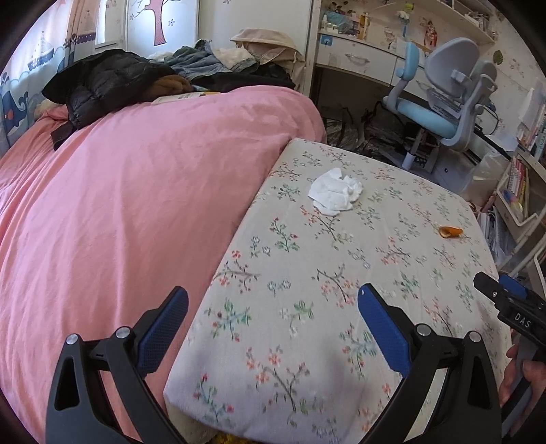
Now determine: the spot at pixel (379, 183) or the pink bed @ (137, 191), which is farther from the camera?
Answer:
the spot at pixel (379, 183)
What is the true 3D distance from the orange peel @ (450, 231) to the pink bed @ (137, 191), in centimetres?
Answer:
49.4 centimetres
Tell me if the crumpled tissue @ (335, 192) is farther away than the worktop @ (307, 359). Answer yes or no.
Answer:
yes
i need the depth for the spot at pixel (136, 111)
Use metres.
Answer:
0.440 metres
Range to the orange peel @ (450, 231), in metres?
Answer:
0.279 metres
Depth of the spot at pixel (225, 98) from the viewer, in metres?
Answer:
0.458 metres
